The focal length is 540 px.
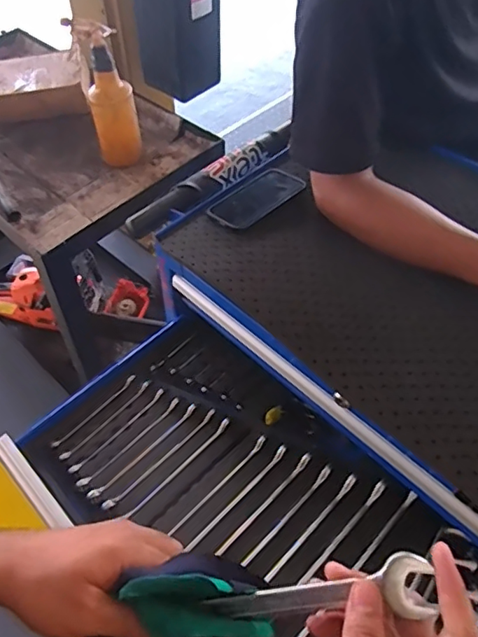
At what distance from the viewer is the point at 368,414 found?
2.015 feet

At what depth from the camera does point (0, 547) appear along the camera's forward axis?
1.269ft

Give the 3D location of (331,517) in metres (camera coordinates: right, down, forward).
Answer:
(0.111, 0.241, 0.694)

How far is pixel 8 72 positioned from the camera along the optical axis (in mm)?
1221

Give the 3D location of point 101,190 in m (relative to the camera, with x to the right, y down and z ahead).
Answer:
(-0.279, -0.261, 1.064)

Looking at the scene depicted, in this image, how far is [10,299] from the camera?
1.733 m

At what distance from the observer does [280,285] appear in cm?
69.5

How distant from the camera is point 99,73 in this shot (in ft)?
3.154

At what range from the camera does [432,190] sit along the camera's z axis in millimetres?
813

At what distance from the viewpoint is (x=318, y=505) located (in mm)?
702

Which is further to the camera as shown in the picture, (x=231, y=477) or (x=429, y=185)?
(x=429, y=185)

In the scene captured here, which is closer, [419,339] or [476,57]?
[419,339]

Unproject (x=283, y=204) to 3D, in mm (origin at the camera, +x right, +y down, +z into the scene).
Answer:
(64, -168, 791)

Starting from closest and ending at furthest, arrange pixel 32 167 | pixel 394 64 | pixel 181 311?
pixel 394 64 → pixel 181 311 → pixel 32 167

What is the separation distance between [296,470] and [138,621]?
36.2cm

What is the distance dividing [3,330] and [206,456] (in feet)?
4.520

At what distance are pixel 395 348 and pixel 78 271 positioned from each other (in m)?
1.165

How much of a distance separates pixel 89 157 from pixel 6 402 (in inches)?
44.00

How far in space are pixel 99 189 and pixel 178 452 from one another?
585mm

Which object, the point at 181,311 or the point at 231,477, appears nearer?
the point at 231,477

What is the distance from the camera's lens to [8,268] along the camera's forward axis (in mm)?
1831

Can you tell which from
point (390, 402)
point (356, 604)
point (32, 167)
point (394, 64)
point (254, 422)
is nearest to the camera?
point (356, 604)

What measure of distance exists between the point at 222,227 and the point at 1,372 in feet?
4.782
